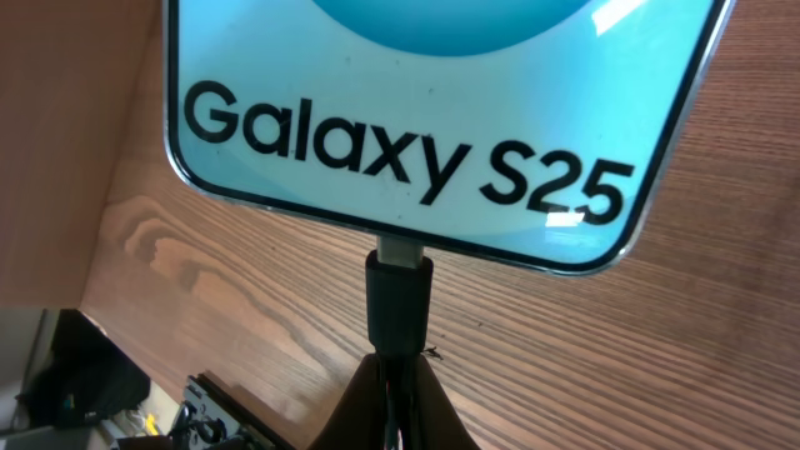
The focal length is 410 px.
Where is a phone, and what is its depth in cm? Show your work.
Pixel: (456, 125)
Edge pixels: (166, 137), (676, 137)
Apparent size = 676 - 166 = 510 px
Real size ~ 7.0 cm
Depth = focal length * real size / apparent size = 410 * 7.0 / 510 = 5.6 cm
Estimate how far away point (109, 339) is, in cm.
64.6
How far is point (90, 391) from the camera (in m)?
1.798
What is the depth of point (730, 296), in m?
0.245
